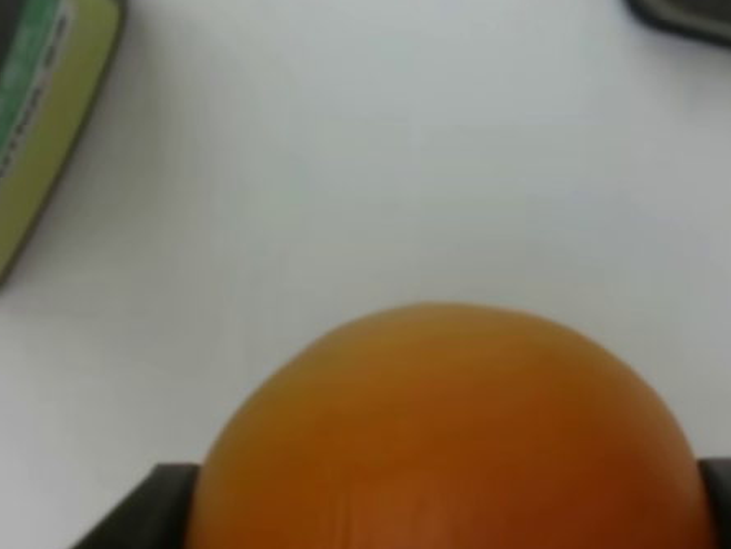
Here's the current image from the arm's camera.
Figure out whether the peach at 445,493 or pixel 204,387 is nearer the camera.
The peach at 445,493.
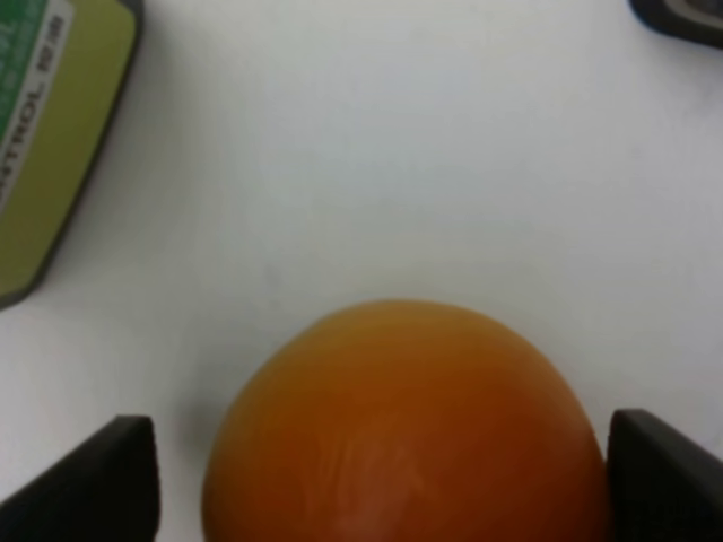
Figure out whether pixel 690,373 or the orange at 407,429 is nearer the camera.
The orange at 407,429.
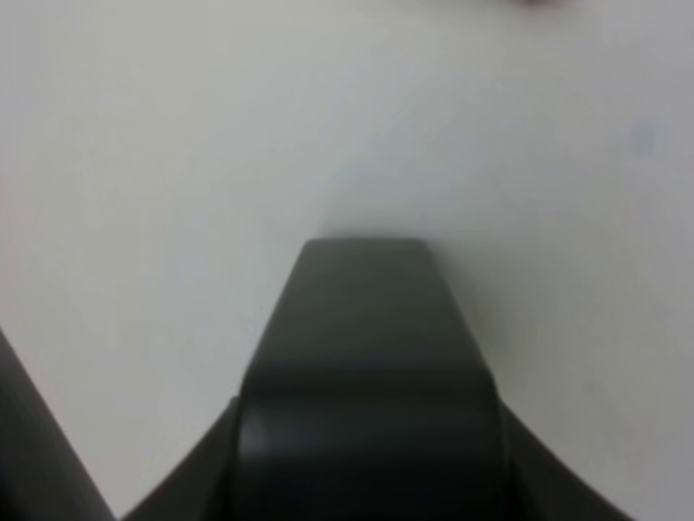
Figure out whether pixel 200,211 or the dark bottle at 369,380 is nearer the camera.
The dark bottle at 369,380.
